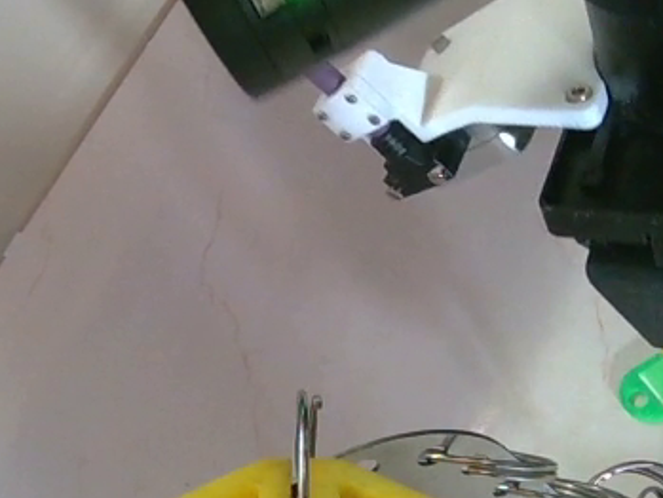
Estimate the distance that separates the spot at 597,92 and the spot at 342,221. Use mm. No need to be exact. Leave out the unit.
248
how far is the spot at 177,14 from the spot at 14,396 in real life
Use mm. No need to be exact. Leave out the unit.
383
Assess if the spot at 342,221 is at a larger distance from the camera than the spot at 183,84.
No.
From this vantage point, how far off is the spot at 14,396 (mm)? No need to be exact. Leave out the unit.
487
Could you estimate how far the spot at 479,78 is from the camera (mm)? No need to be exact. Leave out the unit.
195
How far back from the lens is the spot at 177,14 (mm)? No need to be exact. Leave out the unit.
689
